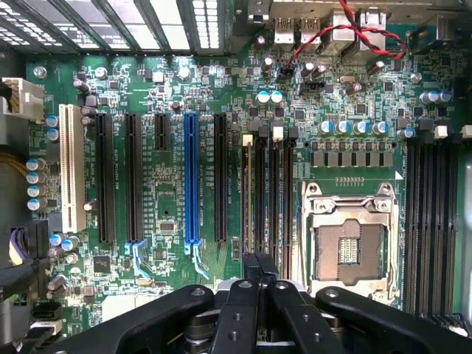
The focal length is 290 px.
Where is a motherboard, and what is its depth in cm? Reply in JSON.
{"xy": [181, 165], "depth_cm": 21.0}
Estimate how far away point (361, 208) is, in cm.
21.3
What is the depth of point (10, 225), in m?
0.19
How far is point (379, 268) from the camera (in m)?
0.22
